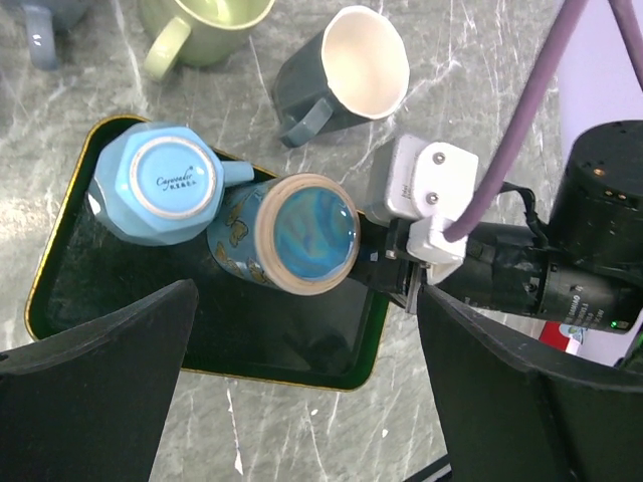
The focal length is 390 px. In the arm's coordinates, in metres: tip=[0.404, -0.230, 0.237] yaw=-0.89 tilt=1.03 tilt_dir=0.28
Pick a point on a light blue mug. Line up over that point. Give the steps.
Light blue mug: at (159, 183)
Spot straight below the gripper: (176, 269)
Offset right in the picture ≈ -0.035 m
Offset up in the picture ≈ 0.053 m
Picture right, in the arm's axes = (cos(yaw), sin(yaw)) = (cos(-0.89), sin(-0.89)) = (0.629, -0.777)
Picture up, in the arm's axes = (-sin(yaw), cos(yaw)) = (0.777, 0.629)
Move = offset right * picture right + offset up * picture up = -0.035 * (0.629, -0.777) + 0.053 * (0.777, 0.629) = (0.019, 0.061) m
New position = tip + move = (0.404, -0.230) + (0.019, 0.061) = (0.423, -0.169) m
Length of the move = sqrt(0.019^2 + 0.061^2) = 0.064 m
Lined up to begin with (within 0.02 m)? 0.064 >= 0.02, so no
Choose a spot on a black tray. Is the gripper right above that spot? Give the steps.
Black tray: at (255, 331)
Spot straight below the gripper: (176, 269)
Offset right in the picture ≈ 0.074 m
Offset up in the picture ≈ -0.060 m
Picture right, in the arm's axes = (cos(yaw), sin(yaw)) = (cos(-0.89), sin(-0.89)) = (0.629, -0.777)
Picture up, in the arm's axes = (-sin(yaw), cos(yaw)) = (0.777, 0.629)
Move = offset right * picture right + offset up * picture up = 0.074 * (0.629, -0.777) + (-0.060) * (0.777, 0.629) = (0.000, -0.095) m
New position = tip + move = (0.404, -0.230) + (0.000, -0.095) = (0.404, -0.325) m
Length of the move = sqrt(0.000^2 + (-0.095)^2) = 0.095 m
Lined up (within 0.02 m)? 0.095 >= 0.02, so no
